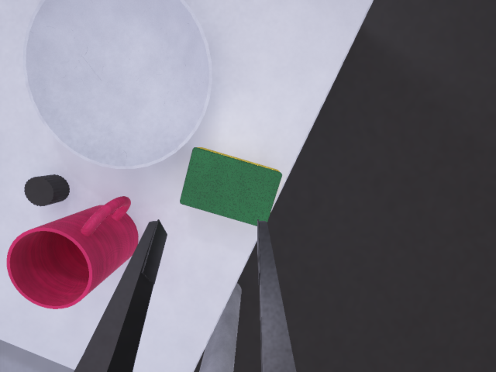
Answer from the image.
> fingertips—the mug distance?
The gap between the jaw tips and the mug is about 228 mm.
> does the tool need to go right to center on the cap
no
> How big is the sideways gap from the hand to pixel column 66, row 247, and which way?
The side offset from the fingertips to pixel column 66, row 247 works out to 186 mm left.
> How far forward until the jaws are level with pixel column 20, row 25?
The forward distance from the fingertips along the gripper's pointing direction to pixel column 20, row 25 is 224 mm.
> For alignment with pixel column 265, row 207, is a left correction of the hand required?
no
> Given the gripper's current pointing direction, how far ahead of the fingertips is pixel column 66, row 247?
The remaining forward travel before the fingers are even with pixel column 66, row 247 is 50 mm.
